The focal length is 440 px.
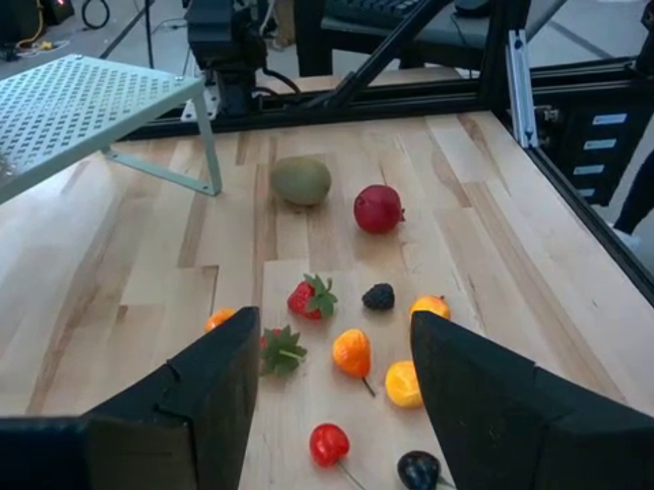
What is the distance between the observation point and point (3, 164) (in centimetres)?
31.5

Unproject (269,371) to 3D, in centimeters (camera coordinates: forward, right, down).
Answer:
(32.6, -4.3, 9.5)

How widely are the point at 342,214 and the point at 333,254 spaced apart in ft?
0.208

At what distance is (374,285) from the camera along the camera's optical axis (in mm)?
377

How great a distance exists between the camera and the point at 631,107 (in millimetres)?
661

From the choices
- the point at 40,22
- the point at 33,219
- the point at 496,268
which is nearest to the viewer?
the point at 496,268

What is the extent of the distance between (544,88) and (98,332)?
0.663 metres

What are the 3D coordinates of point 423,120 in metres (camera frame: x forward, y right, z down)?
(0.635, 0.135, -0.175)

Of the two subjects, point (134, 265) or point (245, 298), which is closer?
point (245, 298)

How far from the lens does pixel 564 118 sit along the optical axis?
2.192 ft

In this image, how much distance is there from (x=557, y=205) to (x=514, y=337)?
0.195 metres

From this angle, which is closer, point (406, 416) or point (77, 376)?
point (406, 416)

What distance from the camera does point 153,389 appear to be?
64mm

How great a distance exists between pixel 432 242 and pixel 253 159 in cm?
26.5

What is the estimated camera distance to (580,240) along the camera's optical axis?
43.4 cm

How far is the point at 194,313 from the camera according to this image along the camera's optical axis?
37.9 centimetres

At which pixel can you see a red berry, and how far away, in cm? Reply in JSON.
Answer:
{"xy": [331, 441], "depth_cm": 27.3}

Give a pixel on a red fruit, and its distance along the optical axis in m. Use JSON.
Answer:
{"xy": [378, 209], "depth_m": 0.428}

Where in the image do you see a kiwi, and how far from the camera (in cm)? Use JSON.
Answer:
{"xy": [302, 178], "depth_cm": 46.7}

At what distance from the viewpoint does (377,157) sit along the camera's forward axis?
0.566 metres
